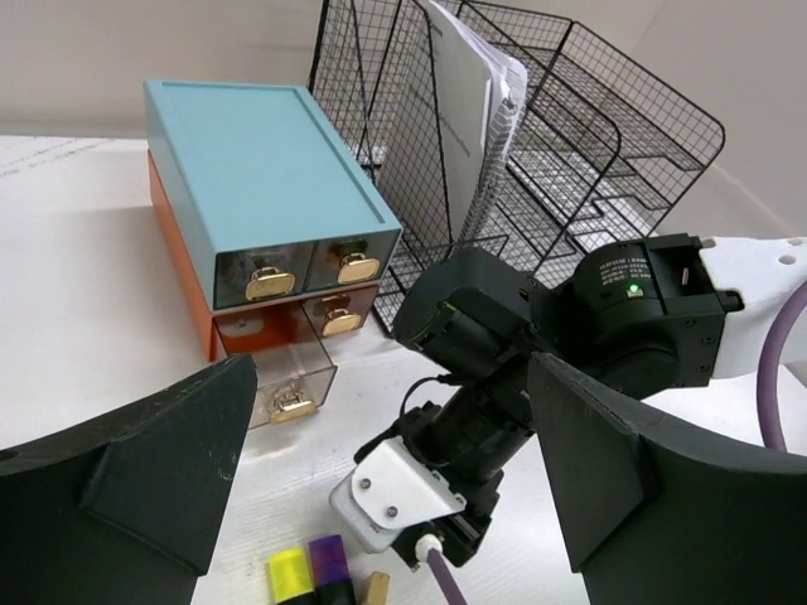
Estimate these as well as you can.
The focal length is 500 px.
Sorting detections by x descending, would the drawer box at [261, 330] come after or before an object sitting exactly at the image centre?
After.
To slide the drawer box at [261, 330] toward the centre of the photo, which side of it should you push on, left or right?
Left.
